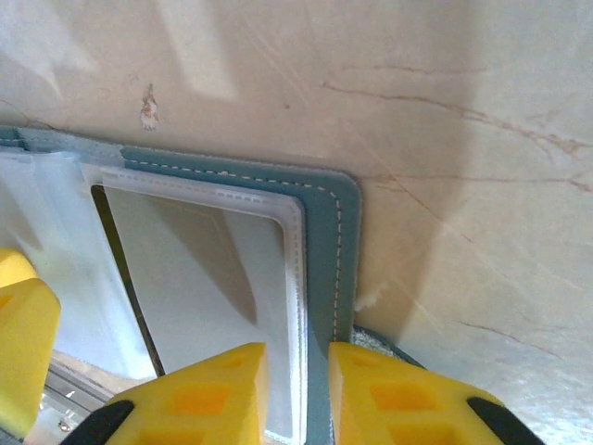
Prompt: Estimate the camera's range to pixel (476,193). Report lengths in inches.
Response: About 2.4 inches.

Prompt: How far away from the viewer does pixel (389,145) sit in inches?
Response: About 2.5 inches.

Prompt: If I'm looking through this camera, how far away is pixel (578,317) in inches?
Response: About 2.6 inches.

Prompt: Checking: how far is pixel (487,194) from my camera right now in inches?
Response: About 2.4 inches.

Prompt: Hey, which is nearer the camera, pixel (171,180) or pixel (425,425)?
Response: Pixel (425,425).

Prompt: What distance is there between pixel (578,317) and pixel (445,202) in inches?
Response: About 1.3 inches.

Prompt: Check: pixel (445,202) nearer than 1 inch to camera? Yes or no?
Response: No.

